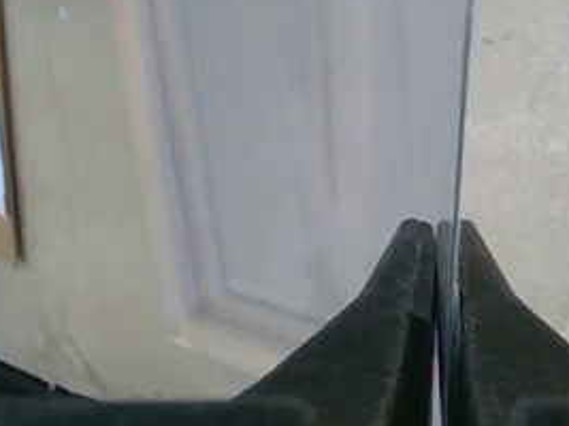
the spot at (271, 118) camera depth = 37 centimetres
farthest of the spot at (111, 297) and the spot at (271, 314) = The spot at (111, 297)
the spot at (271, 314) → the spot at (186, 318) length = 5 centimetres
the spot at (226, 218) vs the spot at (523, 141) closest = The spot at (523, 141)
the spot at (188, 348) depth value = 47 centimetres
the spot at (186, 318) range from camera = 44 centimetres
